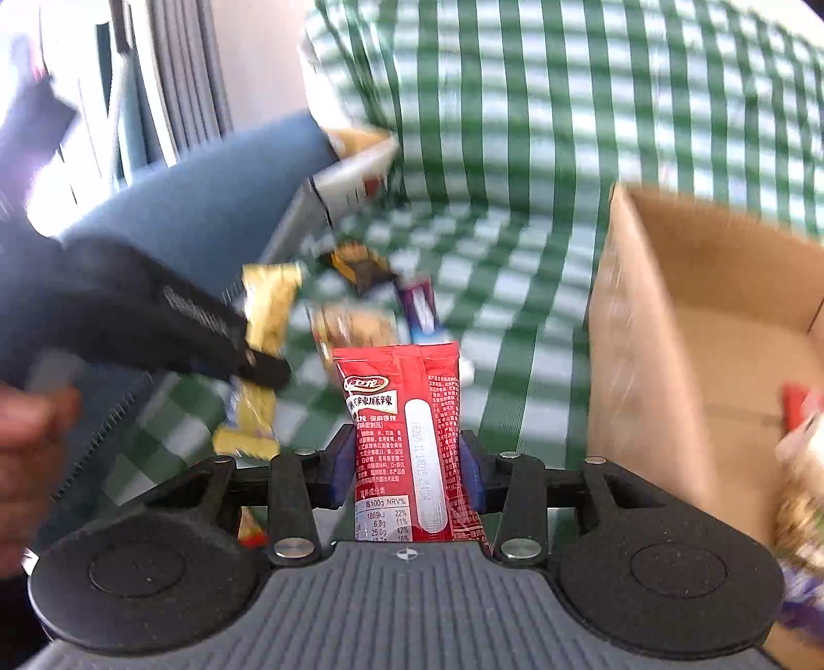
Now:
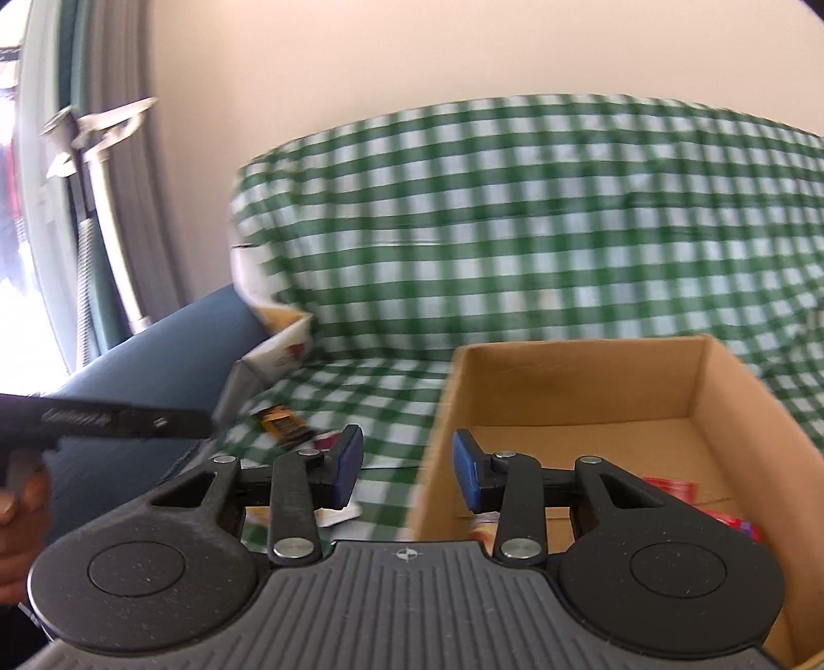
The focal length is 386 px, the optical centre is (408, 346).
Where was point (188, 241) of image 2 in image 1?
[236, 82]
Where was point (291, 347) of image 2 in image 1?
[365, 181]
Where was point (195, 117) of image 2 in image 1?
out of view
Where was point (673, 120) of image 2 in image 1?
[794, 48]
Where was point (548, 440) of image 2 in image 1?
[686, 318]
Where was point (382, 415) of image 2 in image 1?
[484, 262]
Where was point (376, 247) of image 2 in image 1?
[484, 79]
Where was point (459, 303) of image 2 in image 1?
[573, 154]
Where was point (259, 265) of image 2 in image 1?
[336, 86]
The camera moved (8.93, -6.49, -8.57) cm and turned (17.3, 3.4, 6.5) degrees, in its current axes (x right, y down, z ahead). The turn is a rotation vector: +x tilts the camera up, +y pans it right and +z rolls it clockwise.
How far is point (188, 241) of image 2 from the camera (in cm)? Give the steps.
Match in image 1: (236, 82)
Lens distortion: too large to triangulate
Estimated depth: about 92.6 cm
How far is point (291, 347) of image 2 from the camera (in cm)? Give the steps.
Match in image 1: (365, 181)
Lens distortion: too large to triangulate
Estimated depth: about 58.2 cm
